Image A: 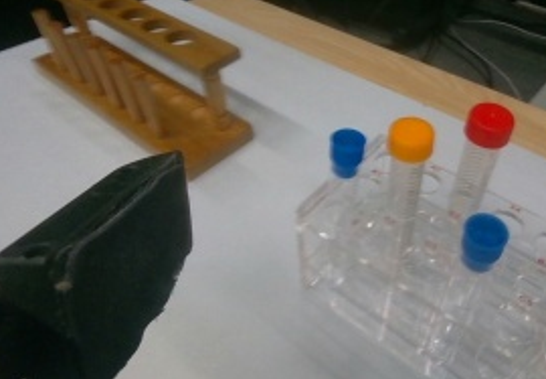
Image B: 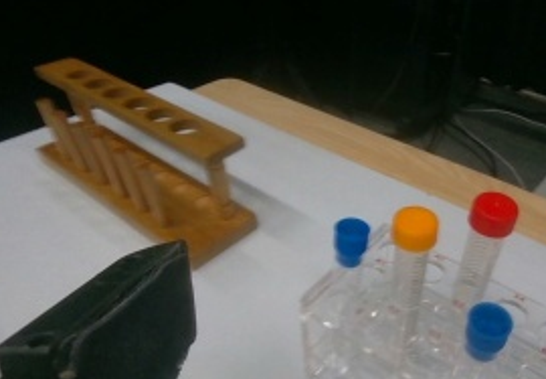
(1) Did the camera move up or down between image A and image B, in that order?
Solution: Up.
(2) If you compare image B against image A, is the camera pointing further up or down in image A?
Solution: Down.
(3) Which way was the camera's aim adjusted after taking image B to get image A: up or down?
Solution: Down.
